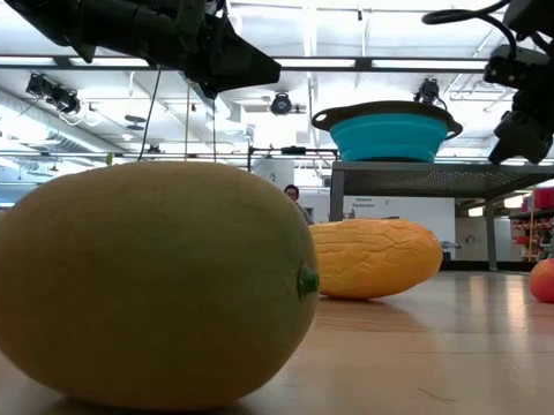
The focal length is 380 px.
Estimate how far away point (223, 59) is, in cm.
39.5
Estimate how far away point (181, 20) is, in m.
0.33
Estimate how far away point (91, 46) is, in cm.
40.9
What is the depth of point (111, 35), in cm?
39.1
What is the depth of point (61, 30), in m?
0.41
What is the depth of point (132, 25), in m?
0.39
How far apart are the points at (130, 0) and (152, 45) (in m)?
0.05
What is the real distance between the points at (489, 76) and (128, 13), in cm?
38.4
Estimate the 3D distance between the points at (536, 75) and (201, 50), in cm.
34.1
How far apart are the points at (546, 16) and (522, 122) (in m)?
0.09
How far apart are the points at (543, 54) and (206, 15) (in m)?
0.36
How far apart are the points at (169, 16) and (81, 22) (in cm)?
8.6
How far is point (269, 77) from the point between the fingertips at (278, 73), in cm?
1.6
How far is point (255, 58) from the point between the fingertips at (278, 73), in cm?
3.7
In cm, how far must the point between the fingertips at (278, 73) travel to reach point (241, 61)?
5.0
